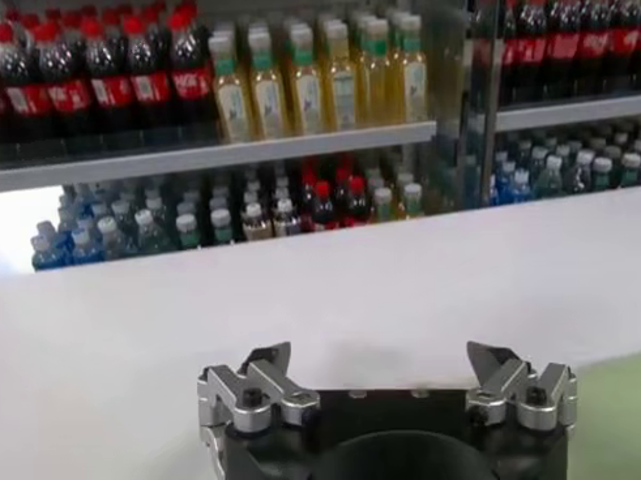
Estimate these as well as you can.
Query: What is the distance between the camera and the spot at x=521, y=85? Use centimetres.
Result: 89.6 centimetres
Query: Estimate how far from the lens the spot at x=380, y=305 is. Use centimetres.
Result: 29.6 centimetres
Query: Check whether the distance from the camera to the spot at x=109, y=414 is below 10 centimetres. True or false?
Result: false
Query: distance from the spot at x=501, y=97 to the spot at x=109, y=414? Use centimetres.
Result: 92.4 centimetres
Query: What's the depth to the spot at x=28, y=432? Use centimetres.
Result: 23.9 centimetres
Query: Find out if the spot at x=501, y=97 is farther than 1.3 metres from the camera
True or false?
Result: false
